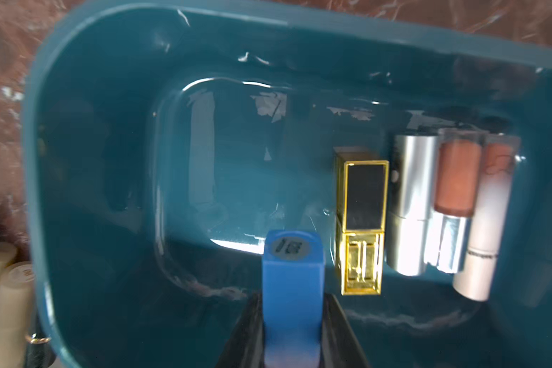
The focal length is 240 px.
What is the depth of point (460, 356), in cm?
14.7
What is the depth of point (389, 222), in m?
0.137
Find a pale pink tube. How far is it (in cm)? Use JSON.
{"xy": [487, 218], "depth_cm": 13.1}
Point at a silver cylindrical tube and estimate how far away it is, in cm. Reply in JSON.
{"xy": [412, 203], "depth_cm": 12.9}
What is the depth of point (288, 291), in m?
0.075
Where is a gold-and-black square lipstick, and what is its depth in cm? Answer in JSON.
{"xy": [362, 218], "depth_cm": 13.0}
